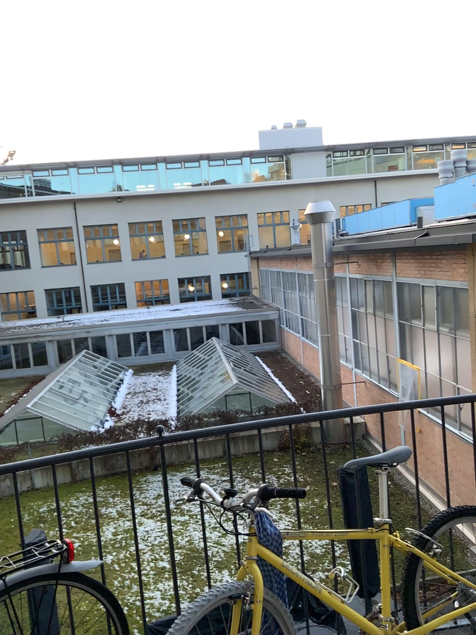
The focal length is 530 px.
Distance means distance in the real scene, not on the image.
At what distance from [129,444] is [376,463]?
94 cm

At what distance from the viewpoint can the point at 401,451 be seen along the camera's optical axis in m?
2.06

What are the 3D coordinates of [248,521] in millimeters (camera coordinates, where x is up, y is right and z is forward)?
(-728, 38, 1830)

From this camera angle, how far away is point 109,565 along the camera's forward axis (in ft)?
6.30

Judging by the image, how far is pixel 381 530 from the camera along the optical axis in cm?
198

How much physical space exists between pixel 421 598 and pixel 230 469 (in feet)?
2.76

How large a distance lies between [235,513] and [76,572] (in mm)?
589

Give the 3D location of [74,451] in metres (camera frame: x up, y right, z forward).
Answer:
(-0.50, -0.57, 1.87)

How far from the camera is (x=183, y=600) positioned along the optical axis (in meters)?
1.92

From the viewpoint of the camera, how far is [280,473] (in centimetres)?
226

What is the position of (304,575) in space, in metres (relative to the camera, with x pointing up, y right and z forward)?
(-1.01, 0.26, 2.02)

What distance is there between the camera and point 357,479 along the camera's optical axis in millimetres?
2006

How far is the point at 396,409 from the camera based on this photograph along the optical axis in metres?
2.14

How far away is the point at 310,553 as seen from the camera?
6.88ft

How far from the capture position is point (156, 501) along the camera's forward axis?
196cm
